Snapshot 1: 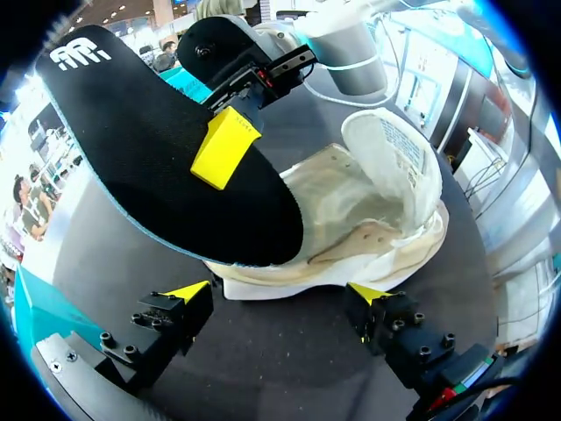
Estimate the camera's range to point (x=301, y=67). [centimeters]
I'd say 10.5 centimetres.
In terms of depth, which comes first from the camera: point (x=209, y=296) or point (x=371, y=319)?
Point (x=371, y=319) is nearer the lens.
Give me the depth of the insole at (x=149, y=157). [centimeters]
The depth is 6.4 centimetres.
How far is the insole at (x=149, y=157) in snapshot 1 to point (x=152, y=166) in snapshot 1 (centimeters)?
My estimate is 0.4 centimetres.
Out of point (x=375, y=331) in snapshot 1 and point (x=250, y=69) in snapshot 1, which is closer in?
Point (x=375, y=331) in snapshot 1.
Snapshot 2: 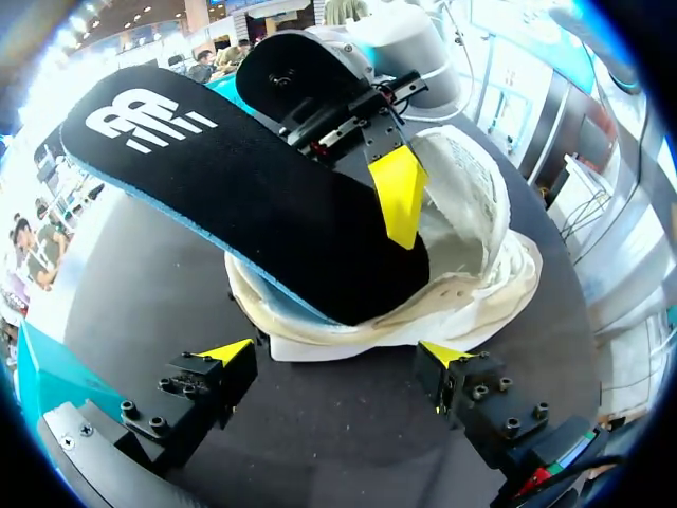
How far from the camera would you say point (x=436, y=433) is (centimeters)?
About 13.5 centimetres.
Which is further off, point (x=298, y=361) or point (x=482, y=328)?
Point (x=298, y=361) is more distant.
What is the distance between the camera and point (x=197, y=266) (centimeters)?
24.0 centimetres from the camera.
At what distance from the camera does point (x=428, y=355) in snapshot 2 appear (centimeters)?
About 9.0 centimetres from the camera.
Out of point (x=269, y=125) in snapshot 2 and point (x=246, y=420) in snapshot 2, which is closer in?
Looks like point (x=246, y=420) in snapshot 2.
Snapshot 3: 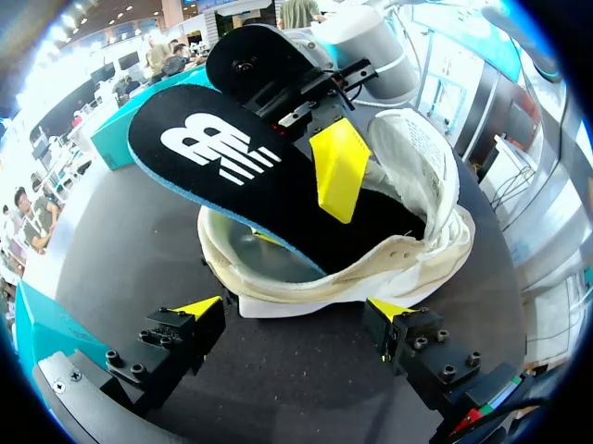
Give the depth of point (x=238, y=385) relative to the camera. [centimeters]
13.9 centimetres from the camera.
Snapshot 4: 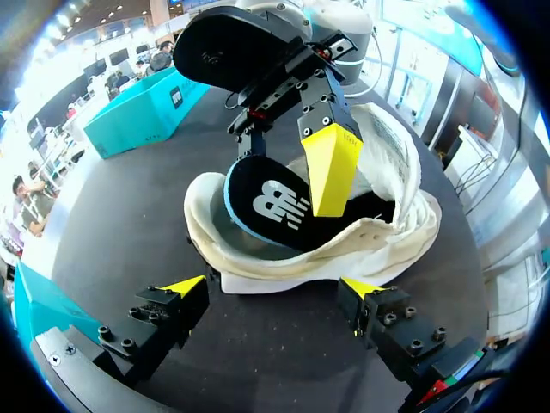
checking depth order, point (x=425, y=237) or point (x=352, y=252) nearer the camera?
Point (x=352, y=252) is nearer the lens.
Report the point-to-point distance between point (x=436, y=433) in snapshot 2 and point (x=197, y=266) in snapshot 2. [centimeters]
roughly 31.3 centimetres
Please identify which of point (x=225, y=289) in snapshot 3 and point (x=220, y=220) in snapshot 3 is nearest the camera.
Point (x=220, y=220) in snapshot 3 is closer to the camera.
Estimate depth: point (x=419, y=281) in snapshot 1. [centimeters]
Estimated at 17.3 centimetres.
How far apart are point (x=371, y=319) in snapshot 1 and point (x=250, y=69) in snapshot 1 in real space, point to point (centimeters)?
Roughly 17.1 centimetres in a straight line.
